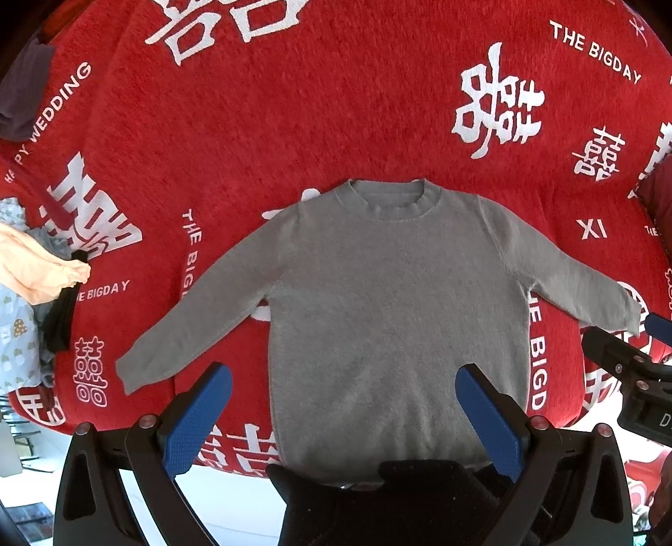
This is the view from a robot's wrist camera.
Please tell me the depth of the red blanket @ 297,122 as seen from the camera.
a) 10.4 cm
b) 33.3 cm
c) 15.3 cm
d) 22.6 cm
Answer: b
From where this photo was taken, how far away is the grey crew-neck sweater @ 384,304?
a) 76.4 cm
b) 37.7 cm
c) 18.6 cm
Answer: b
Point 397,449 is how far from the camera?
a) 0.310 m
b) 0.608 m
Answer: a
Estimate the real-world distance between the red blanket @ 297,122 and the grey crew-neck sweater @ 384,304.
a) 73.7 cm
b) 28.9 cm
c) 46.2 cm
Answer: b
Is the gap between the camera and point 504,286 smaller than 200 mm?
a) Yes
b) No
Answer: b
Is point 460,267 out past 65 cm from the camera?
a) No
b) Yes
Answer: a
